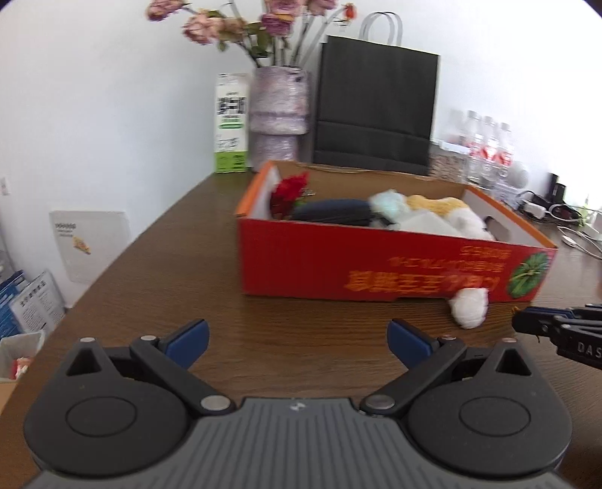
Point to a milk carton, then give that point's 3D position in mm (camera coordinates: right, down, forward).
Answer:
[230, 124], at (-150, -280, 565)

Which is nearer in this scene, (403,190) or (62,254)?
(403,190)

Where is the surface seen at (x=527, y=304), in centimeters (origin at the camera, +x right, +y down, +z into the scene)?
(26.2, 6.0, 23.8)

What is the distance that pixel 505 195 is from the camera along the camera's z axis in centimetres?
56.0

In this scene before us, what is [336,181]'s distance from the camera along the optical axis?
0.412 m

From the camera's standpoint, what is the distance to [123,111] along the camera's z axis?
0.625m

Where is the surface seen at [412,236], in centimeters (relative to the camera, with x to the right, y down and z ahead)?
(8.5, -1.2, 19.9)

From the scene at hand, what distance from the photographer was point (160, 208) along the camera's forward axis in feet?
2.526

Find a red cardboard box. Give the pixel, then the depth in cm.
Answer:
(376, 263), 21.4 cm

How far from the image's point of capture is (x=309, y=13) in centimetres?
39.3

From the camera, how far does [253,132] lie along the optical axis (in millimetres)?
575

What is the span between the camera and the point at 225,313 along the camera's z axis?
0.712ft

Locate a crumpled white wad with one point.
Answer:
(468,307)

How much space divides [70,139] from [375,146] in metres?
0.948

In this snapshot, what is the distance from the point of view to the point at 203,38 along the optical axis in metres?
0.372

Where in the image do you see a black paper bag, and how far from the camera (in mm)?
[376,113], 532 mm

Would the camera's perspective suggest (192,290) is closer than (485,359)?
No

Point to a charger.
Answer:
(541, 211)

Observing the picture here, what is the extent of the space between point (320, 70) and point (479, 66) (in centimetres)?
46.8

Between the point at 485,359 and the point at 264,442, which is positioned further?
the point at 485,359

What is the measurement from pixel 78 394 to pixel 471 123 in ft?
2.716

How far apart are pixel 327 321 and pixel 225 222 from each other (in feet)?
0.717
